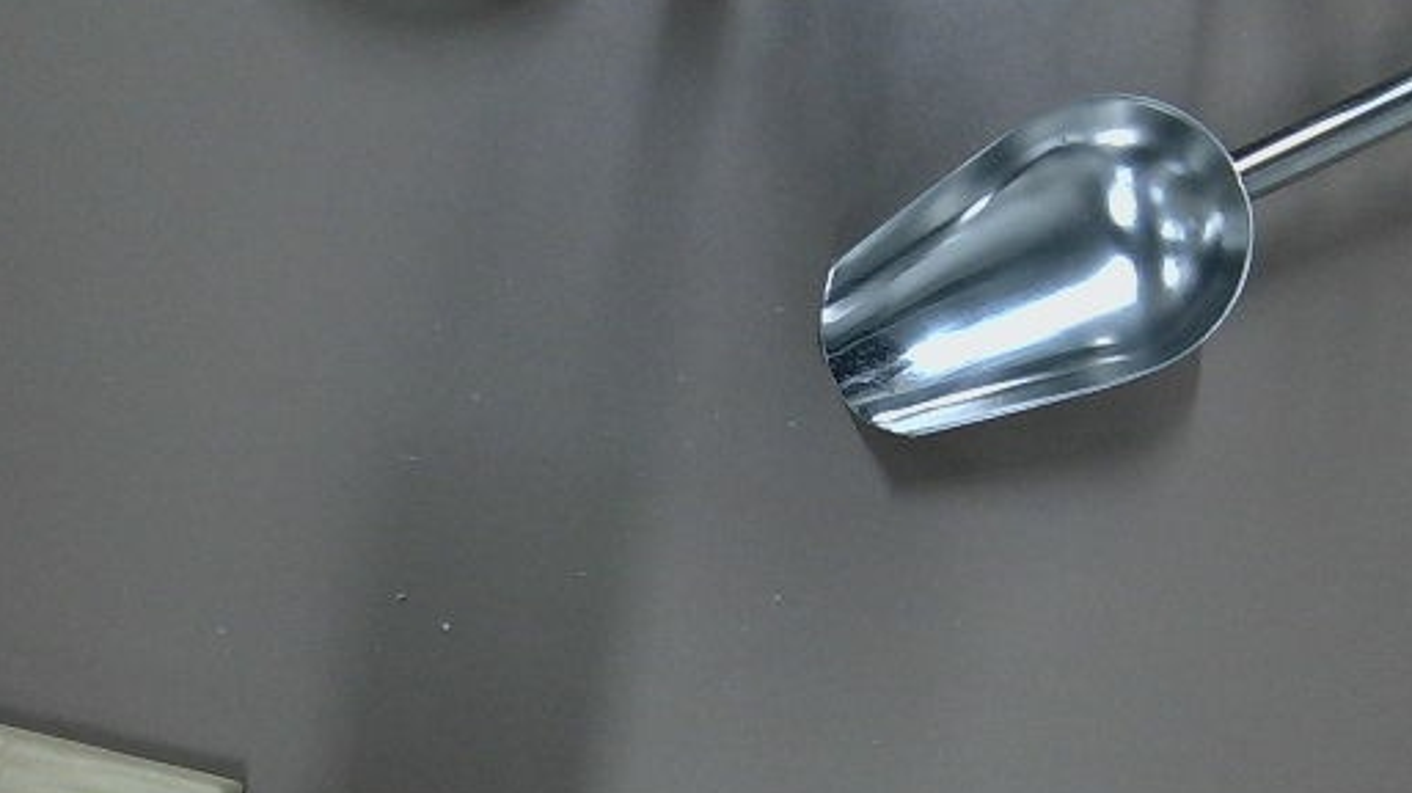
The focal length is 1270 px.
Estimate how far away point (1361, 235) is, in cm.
46.7
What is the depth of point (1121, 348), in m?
0.436
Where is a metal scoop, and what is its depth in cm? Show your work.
Position in the image: (1077, 254)
Edges: (1108, 97), (1220, 321)
Apparent span = sqrt((1220 - 1108)^2 + (321 - 97)^2) = 250 px
Real span ≈ 8.6 cm
Depth = focal length * real span / apparent span = 1270 * 8.6 / 250 = 43.7 cm
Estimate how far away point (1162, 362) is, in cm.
42.6
